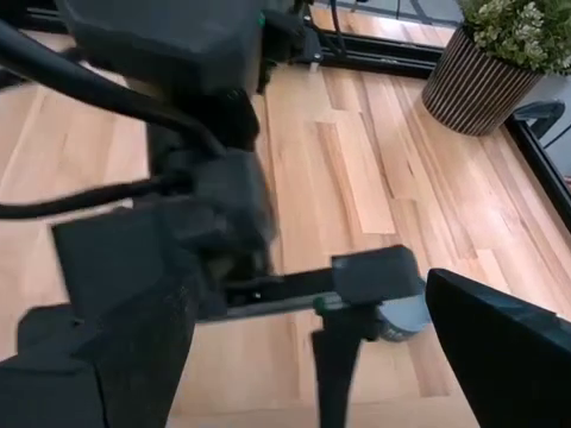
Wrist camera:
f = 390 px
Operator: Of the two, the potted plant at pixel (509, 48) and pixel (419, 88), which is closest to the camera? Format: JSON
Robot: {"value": "potted plant at pixel (509, 48)"}
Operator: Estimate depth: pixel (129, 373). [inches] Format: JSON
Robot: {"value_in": 2.6}
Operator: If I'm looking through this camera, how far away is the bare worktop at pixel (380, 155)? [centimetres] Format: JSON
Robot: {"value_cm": 51.6}
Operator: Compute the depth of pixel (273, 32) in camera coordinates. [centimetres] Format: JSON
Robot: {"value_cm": 18.6}
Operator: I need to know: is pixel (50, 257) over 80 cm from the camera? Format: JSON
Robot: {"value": false}
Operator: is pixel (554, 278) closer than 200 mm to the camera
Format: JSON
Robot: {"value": false}
